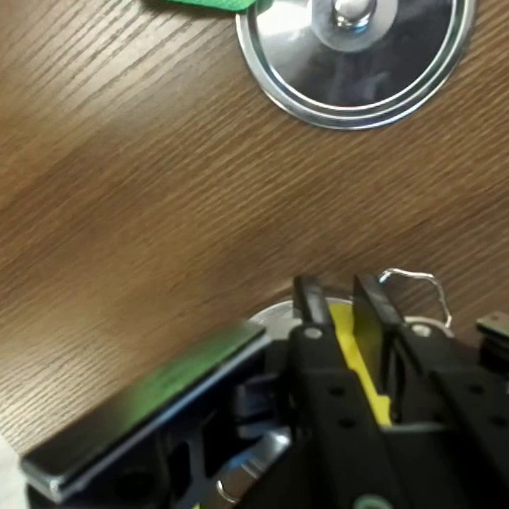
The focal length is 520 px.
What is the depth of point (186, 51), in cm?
22.9
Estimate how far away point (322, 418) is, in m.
0.090
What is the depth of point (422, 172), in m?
0.227
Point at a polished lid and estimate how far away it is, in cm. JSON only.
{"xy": [358, 67], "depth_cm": 21.9}
